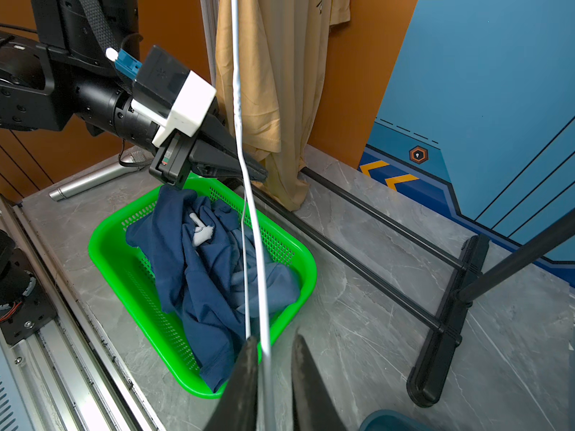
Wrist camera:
Q1. how far away is the spot at pixel column 393, row 133 from the spot at pixel column 473, row 314
(in meters) A rough figure will do. Digits only.
A1. 0.42

Q2. Is the spot at pixel column 393, row 133 at a shallower depth than the spot at pixel column 510, row 357?
A2. no

Q3. From the camera, how far is the spot at pixel column 286, row 366 (meters)? A rough figure will do. Digits only.
A3. 0.41

Q4. Compute the depth of the spot at pixel column 323, row 140 in camera coordinates. (in meters) A rough figure will do. Digits only.
A4. 0.79

Q5. Find which of the spot at pixel column 473, row 314 and the spot at pixel column 347, row 212 lies farther from the camera.
A5. spot at pixel column 347, row 212

